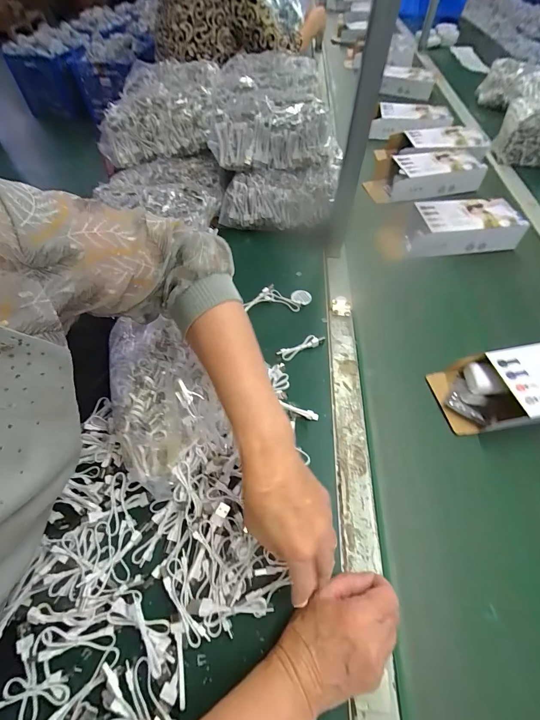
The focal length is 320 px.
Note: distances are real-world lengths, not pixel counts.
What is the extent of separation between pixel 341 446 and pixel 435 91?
4.129ft

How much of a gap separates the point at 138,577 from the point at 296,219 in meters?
0.61

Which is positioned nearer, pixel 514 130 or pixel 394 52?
pixel 514 130

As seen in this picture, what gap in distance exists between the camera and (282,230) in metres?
0.65

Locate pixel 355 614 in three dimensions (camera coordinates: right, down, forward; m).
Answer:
(0.073, 0.217, 0.272)

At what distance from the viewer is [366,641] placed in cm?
26.1

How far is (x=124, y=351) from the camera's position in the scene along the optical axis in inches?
14.65

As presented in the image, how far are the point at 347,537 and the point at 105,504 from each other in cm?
27.7

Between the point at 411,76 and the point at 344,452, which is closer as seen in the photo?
the point at 344,452

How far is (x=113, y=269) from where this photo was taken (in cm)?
23.8

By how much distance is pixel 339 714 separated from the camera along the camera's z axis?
0.918ft

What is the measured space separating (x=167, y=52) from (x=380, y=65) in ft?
3.36

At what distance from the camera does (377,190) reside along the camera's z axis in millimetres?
776

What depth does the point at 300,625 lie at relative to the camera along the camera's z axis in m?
0.28

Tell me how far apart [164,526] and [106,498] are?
0.08m

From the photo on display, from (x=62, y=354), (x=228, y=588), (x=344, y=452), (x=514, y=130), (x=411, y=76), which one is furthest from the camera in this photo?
(x=411, y=76)

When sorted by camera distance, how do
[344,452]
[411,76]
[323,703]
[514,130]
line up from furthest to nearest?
[411,76], [514,130], [344,452], [323,703]

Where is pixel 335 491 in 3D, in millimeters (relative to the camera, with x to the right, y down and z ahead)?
(79, 158, 385)

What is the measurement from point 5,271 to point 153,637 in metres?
0.33

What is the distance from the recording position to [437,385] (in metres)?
0.47

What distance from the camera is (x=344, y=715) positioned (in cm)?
28.0

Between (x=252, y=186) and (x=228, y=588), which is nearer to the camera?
(x=228, y=588)

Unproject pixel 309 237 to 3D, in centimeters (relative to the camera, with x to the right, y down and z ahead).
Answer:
(8.0, -24.9, 64.8)
